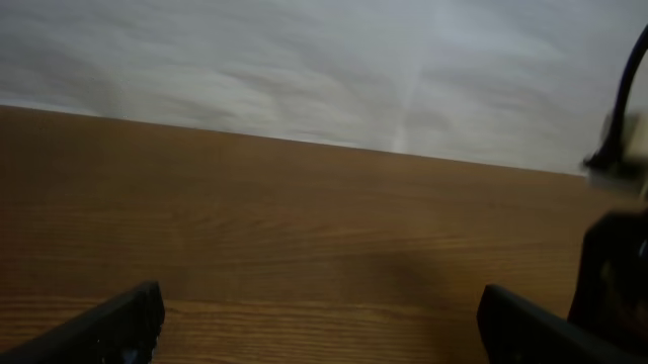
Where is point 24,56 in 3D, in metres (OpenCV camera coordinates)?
(-0.463, -0.201, 0.517)

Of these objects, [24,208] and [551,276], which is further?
[551,276]

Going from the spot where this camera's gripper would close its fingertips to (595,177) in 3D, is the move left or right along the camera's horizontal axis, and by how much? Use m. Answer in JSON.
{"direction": "right", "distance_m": 0.195}

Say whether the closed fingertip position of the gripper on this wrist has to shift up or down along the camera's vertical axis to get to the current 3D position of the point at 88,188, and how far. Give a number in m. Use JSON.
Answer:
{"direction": "up", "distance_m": 0.029}

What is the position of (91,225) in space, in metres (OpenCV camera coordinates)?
(-0.242, 0.046, 0.350)

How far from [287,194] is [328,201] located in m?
0.060

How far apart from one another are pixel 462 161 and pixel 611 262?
55.8 centimetres

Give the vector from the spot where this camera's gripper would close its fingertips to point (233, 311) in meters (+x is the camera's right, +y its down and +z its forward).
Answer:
(-0.074, 0.079, 0.193)

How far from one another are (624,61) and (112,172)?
911mm

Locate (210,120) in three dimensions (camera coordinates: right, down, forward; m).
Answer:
(-0.197, -0.115, 0.606)

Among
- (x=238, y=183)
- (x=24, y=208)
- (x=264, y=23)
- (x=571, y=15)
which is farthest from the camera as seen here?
(x=571, y=15)

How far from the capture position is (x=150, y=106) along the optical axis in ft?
1.903

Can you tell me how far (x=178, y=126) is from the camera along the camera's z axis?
605mm

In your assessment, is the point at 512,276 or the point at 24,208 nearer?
the point at 24,208

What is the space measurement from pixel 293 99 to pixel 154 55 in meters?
0.241

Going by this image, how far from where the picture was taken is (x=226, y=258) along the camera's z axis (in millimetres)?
344

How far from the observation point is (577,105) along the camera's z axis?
0.666 metres

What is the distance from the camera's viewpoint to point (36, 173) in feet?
1.352

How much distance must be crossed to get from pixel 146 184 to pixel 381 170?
14.92 inches

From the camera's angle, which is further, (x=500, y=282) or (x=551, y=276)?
(x=551, y=276)

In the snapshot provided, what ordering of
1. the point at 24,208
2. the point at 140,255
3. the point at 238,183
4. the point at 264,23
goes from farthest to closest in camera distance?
the point at 264,23
the point at 238,183
the point at 24,208
the point at 140,255

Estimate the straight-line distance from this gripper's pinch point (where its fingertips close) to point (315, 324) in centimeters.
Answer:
21.6

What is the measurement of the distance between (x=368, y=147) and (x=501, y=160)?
30.5 cm

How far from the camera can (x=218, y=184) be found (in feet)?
1.514

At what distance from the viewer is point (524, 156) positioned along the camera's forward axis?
0.717m

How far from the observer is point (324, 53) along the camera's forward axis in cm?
56.5

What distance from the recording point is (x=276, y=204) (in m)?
0.443
